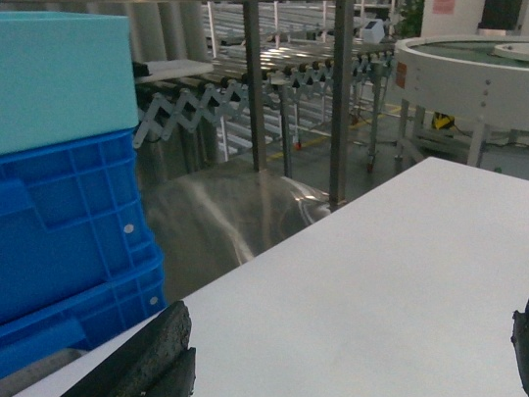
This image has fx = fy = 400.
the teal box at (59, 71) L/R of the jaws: Left
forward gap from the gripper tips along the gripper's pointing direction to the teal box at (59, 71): 28.5 centimeters
